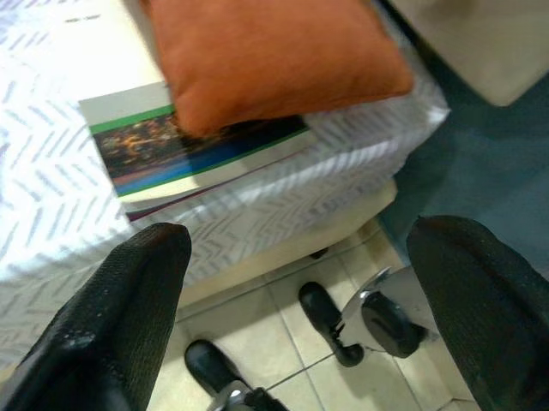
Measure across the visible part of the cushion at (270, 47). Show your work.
Real size ≈ 19.5 cm
Opposite edges: (163, 70), (380, 25)
Size in pixels = sqrt((380 - 163)^2 + (70 - 25)^2) = 222 px
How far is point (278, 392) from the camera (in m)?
0.68
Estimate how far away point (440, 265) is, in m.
0.09
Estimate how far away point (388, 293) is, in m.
0.43
